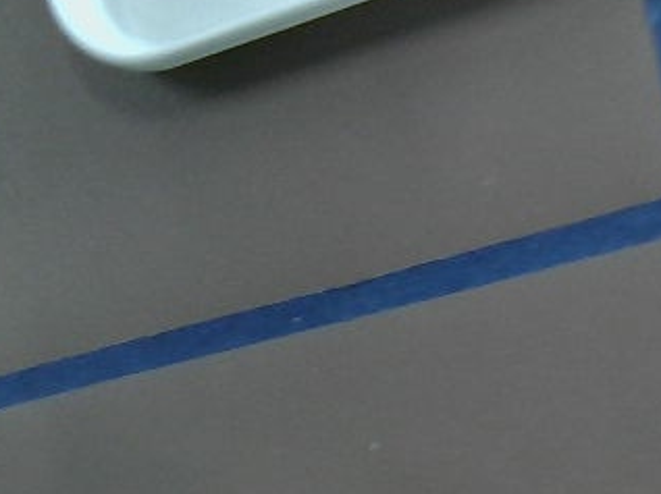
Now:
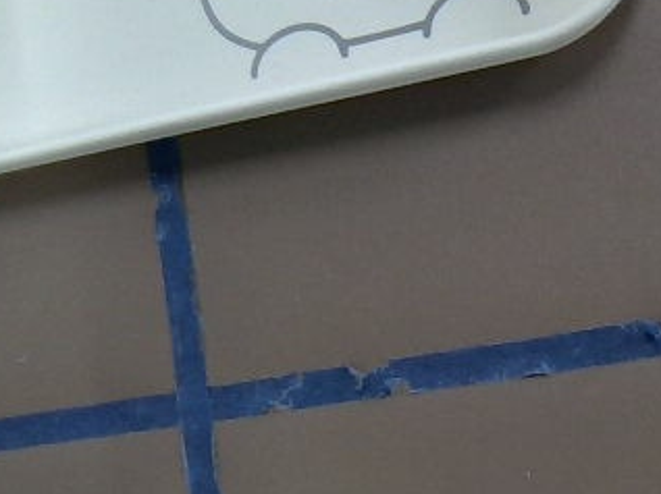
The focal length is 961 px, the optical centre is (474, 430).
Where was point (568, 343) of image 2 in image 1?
out of view
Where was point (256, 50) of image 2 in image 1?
out of view
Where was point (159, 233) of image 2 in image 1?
[651, 14]
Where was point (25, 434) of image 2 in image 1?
[495, 264]
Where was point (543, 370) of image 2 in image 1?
out of view
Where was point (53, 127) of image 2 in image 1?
out of view
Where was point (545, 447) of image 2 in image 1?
out of view
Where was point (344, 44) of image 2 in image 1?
out of view
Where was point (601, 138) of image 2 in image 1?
out of view
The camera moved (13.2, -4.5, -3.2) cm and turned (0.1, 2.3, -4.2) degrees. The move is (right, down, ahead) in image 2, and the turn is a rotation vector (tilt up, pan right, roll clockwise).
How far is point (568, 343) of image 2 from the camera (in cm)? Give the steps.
In image 1: out of view, so can't triangulate
Depth by eye: about 24.9 cm
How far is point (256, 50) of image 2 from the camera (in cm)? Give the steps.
In image 1: out of view, so can't triangulate
Depth by eye: about 26.6 cm
